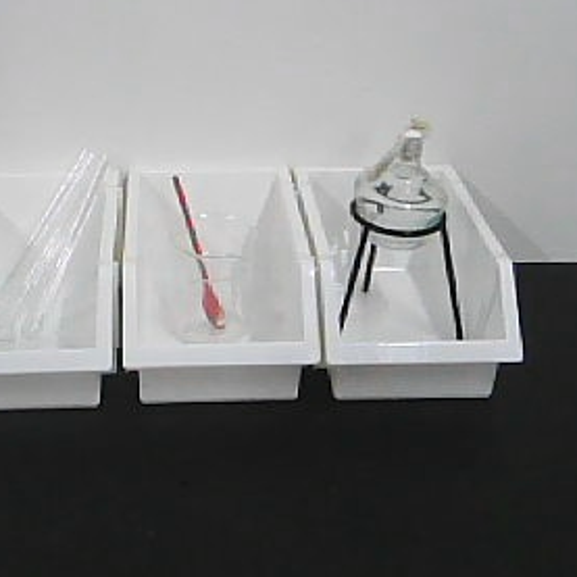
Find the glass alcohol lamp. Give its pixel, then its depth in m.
(400, 180), 0.851 m
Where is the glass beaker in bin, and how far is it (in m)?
(209, 286), 0.927 m
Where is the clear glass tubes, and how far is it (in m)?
(57, 246), 0.970 m
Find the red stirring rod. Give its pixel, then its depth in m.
(211, 298), 0.928 m
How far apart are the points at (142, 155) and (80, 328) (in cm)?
17.3
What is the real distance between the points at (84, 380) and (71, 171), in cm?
23.1
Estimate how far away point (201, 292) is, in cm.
92.8
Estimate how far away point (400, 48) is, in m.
0.94
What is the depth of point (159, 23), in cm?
92.4
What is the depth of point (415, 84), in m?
0.96
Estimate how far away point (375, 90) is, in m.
0.96
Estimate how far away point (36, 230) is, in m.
0.97
